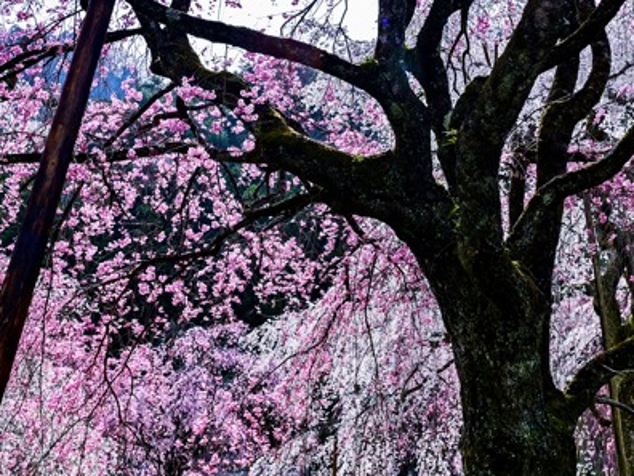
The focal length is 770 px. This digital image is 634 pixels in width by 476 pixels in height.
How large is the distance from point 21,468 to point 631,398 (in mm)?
13163

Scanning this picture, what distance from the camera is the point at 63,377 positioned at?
16.6m

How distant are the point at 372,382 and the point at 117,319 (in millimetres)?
4807

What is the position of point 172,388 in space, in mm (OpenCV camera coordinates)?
(-3781, 3962, 22735)

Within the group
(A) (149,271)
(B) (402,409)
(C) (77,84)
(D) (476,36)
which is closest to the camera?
(C) (77,84)

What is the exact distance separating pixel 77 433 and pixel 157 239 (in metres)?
8.47

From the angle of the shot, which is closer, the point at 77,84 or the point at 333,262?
the point at 77,84

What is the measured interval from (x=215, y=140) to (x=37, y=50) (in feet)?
10.6

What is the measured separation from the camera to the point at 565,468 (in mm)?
5238

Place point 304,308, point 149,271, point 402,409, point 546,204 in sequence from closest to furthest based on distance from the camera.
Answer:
point 546,204, point 149,271, point 402,409, point 304,308

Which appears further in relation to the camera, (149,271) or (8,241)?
(8,241)

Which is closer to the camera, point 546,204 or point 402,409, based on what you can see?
point 546,204

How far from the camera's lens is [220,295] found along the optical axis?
15.4m

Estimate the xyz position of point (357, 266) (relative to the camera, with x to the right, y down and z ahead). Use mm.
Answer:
(522, 309, 9253)

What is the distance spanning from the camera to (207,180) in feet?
36.5

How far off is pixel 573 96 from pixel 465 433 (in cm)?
257

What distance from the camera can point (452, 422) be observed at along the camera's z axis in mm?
13354

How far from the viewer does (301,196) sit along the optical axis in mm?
6148

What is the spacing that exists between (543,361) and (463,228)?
105 cm

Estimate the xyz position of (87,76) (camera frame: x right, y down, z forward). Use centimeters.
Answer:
(-98, -72, 348)

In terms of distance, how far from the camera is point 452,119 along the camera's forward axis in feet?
19.2

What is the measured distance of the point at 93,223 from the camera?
11817mm

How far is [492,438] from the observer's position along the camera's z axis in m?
4.52
